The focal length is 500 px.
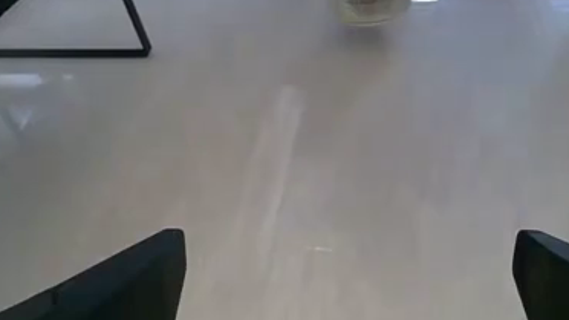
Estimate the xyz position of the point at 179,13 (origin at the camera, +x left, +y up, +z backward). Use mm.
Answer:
(99, 139, -472)

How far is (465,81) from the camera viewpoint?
13.69 inches

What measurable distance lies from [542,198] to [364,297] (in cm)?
11.6

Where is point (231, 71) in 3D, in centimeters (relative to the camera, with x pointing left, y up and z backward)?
(4.2, 7.0, -39.4)

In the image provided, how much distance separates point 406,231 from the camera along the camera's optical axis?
26.8cm

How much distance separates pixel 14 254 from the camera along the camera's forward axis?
0.962 feet

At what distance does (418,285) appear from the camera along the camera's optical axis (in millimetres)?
246

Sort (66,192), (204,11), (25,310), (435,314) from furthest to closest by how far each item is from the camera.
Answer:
(204,11) → (66,192) → (435,314) → (25,310)

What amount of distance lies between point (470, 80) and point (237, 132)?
0.549ft

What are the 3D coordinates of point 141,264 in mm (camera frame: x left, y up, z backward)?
(25, -19, -88)

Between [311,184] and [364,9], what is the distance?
0.156 metres

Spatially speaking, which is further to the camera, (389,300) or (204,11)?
(204,11)

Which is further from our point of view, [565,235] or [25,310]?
[565,235]

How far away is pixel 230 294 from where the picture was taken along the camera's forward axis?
25.6 centimetres

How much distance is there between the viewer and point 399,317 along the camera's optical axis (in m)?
0.235

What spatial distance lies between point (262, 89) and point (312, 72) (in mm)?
41

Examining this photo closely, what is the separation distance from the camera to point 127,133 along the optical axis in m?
0.357

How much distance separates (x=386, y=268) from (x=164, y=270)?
0.588 ft

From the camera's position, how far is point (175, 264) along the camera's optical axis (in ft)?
0.332

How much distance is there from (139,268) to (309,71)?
310 millimetres

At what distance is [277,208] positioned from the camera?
291mm

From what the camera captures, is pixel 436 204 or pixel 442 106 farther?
pixel 442 106

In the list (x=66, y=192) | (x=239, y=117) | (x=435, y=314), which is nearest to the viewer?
(x=435, y=314)
